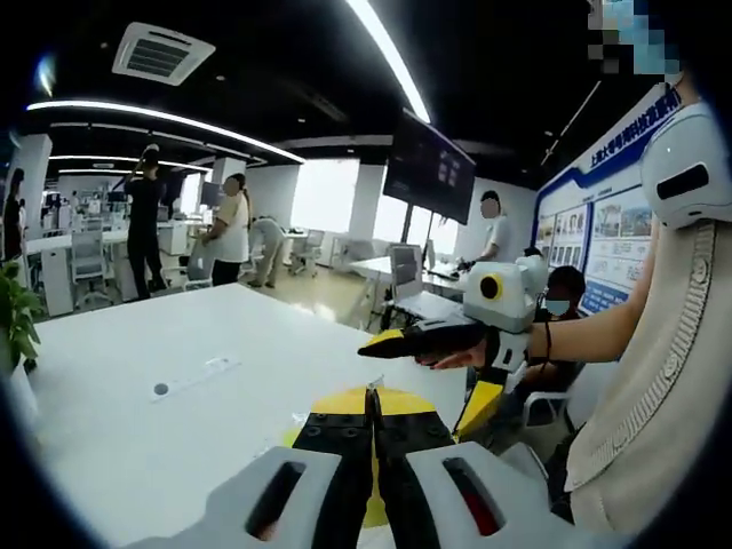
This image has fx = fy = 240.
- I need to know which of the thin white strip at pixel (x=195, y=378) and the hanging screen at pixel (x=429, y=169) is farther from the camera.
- the hanging screen
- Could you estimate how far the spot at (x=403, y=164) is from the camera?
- 80.0 centimetres
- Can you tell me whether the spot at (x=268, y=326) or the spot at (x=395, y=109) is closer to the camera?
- the spot at (x=268, y=326)
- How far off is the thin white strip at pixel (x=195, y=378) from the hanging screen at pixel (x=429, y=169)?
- 105.0 centimetres
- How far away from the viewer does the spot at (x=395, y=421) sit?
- 7.0 centimetres
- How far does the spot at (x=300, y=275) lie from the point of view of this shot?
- 473.4 centimetres
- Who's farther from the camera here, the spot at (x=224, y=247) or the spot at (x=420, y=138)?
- the spot at (x=224, y=247)
